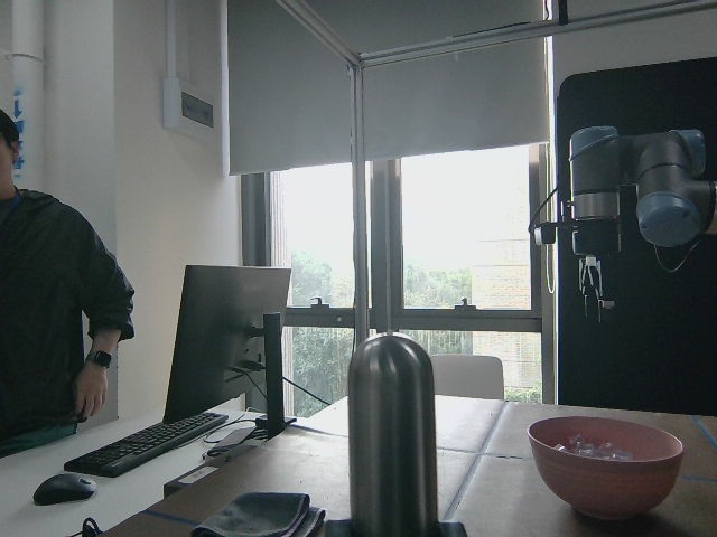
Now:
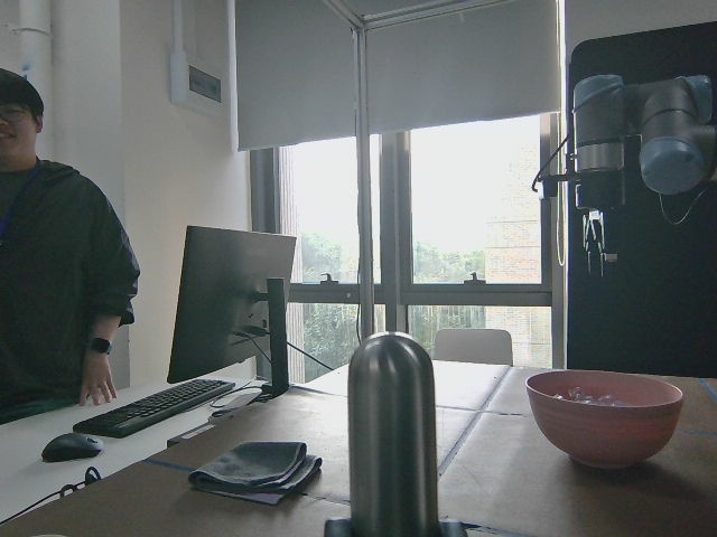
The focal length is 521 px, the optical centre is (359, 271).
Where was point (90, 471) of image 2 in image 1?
[87, 522]
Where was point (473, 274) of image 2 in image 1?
[463, 300]
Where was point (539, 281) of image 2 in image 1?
[528, 306]
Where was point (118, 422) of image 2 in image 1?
[110, 460]
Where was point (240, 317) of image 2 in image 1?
[236, 352]
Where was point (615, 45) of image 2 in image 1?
[602, 79]
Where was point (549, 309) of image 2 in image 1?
[539, 335]
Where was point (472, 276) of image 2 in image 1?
[462, 302]
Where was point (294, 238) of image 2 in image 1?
[288, 270]
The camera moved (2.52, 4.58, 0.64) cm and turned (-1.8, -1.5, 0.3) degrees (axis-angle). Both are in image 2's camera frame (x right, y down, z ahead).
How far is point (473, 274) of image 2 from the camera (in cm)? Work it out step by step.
In image 1: (463, 300)
Lens distortion: small
Corrected for the turn = (463, 300) rotated by (1.8, 1.5, -0.3) degrees = (477, 283)
Parallax in y = 283 - 274 = 9 px, too small to triangulate
Depth by eye ≈ 276.8 cm
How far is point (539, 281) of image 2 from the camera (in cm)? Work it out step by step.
In image 1: (528, 306)
Lens distortion: small
Corrected for the turn = (528, 306) rotated by (1.8, 1.5, -0.3) degrees = (543, 289)
Parallax in y = 289 - 281 = 8 px, too small to triangulate
Depth by eye ≈ 264.1 cm
